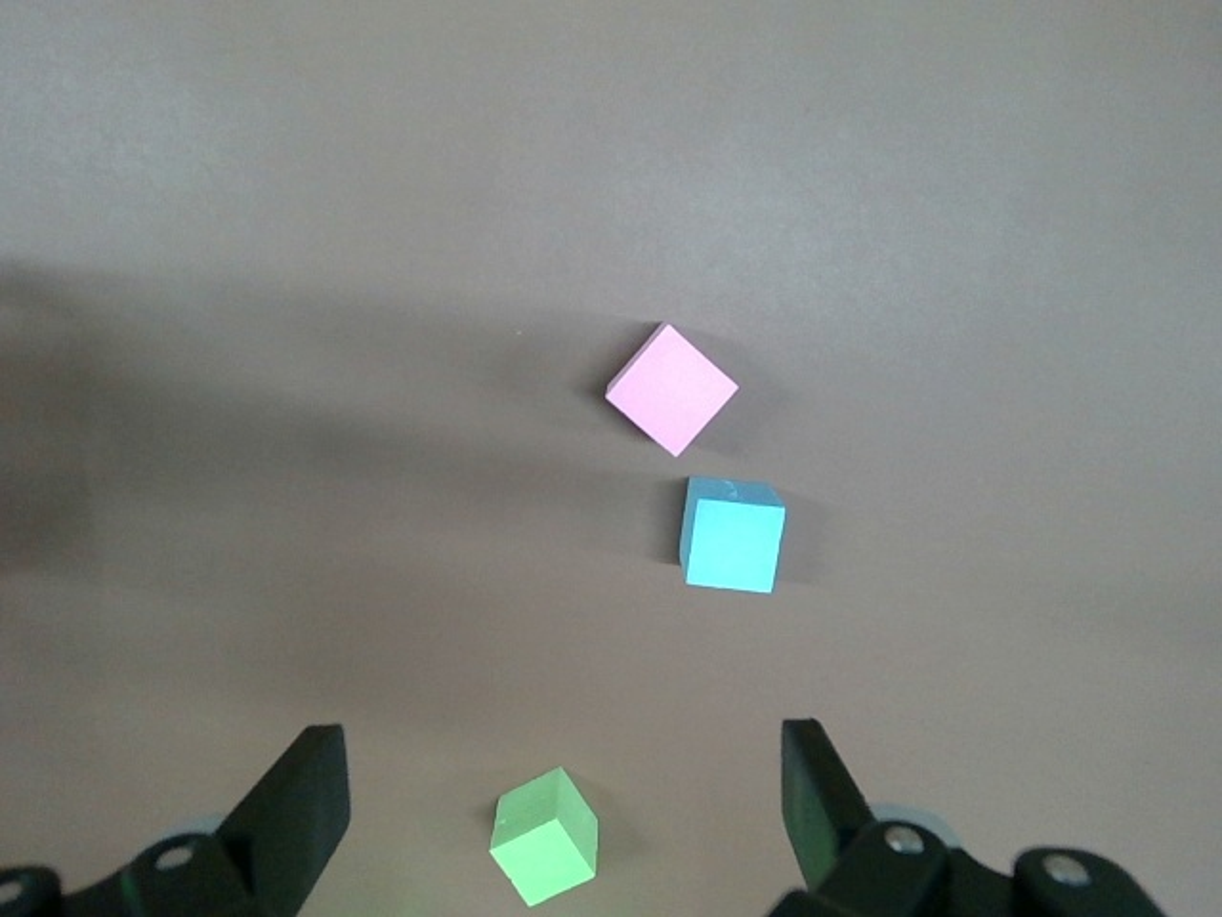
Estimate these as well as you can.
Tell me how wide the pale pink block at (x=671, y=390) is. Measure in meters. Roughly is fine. roughly 0.06 m
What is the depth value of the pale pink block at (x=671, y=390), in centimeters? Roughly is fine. About 46 cm.
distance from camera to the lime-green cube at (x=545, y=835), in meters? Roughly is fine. Roughly 0.55 m from the viewpoint.
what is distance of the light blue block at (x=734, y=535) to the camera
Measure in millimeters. I'd say 486 mm.
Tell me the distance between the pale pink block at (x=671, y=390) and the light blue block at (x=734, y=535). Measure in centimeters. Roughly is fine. They're about 11 cm apart.
